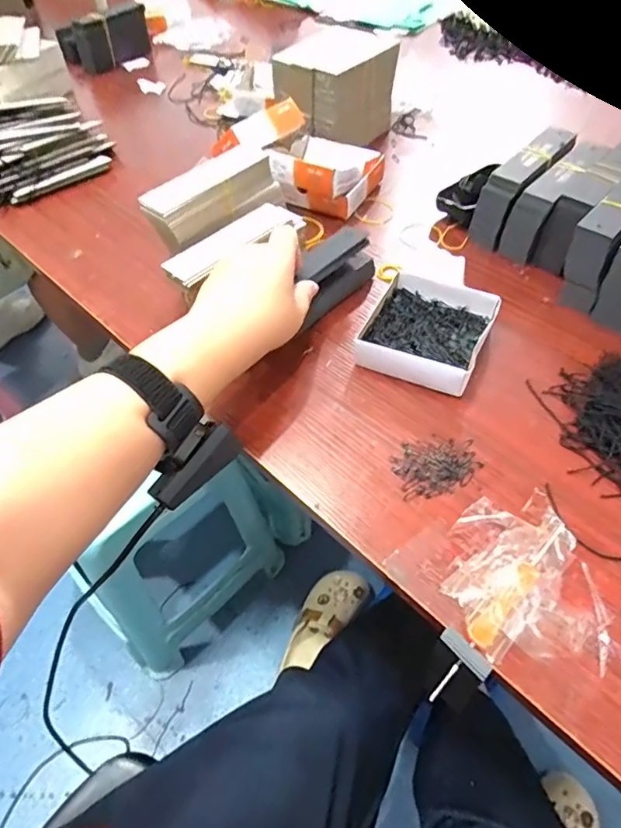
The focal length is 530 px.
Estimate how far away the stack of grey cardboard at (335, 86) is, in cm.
67.3
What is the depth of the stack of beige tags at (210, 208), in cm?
47.5
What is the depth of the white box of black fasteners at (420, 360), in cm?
46.8
